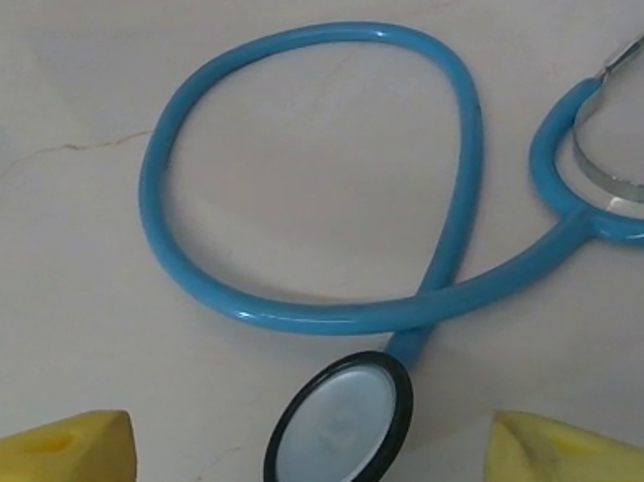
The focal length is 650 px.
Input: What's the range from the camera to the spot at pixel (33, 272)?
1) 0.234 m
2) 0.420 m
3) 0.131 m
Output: 1
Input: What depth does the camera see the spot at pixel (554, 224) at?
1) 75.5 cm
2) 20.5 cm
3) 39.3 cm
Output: 2
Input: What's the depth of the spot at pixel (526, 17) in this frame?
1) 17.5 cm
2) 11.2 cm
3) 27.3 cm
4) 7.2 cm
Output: 3
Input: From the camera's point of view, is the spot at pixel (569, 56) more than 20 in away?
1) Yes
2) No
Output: 2
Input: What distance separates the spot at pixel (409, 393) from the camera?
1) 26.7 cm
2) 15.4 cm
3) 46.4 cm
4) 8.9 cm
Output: 2
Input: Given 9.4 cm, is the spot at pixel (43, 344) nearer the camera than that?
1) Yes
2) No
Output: 2
